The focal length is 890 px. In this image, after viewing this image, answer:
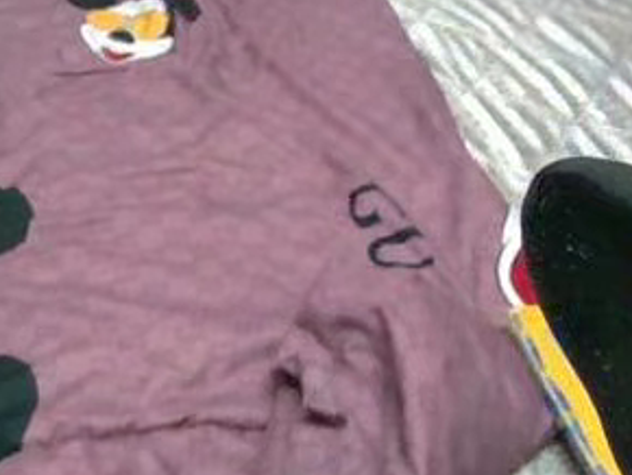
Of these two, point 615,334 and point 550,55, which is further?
point 550,55

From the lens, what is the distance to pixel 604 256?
92 mm

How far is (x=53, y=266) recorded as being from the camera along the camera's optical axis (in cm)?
57.0

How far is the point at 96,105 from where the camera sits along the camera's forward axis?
28.25 inches

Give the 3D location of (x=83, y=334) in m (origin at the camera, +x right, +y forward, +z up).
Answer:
(-0.139, 0.526, -0.058)

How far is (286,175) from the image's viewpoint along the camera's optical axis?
668 mm

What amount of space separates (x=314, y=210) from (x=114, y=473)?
25.6 centimetres

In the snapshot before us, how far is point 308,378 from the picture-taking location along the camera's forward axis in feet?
1.511

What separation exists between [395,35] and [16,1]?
0.375 m

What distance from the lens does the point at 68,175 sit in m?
0.644

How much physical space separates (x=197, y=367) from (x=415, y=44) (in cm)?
46.1

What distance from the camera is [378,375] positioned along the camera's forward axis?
47.1cm

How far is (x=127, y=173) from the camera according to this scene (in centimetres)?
65.2

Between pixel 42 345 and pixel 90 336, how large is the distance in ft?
0.093

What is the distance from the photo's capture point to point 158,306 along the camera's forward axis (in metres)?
0.549

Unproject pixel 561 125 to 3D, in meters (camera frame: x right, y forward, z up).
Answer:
(0.206, 0.775, 0.097)

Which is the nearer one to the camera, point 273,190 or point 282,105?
point 273,190

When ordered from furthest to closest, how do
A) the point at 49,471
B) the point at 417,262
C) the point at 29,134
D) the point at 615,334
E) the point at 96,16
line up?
the point at 96,16
the point at 29,134
the point at 417,262
the point at 49,471
the point at 615,334

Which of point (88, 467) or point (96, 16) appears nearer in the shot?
point (88, 467)

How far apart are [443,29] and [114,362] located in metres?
0.525

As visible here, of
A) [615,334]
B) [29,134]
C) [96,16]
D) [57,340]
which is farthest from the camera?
[96,16]

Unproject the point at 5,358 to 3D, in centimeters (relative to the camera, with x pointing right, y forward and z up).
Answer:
(-18.2, 51.1, -7.1)

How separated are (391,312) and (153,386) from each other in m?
0.137
